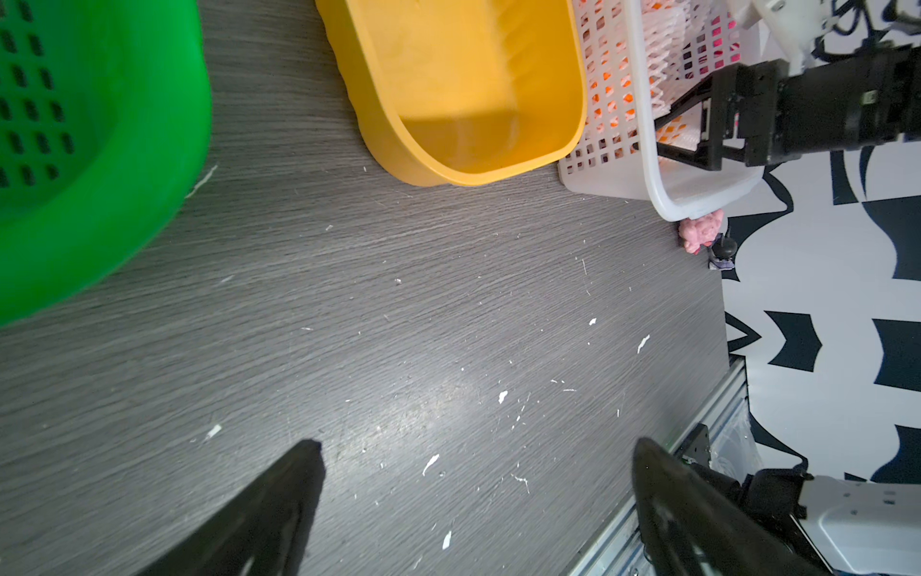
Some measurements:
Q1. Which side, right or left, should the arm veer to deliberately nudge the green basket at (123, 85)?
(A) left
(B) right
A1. A

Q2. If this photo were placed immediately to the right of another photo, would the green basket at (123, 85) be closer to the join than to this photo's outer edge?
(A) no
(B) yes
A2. B

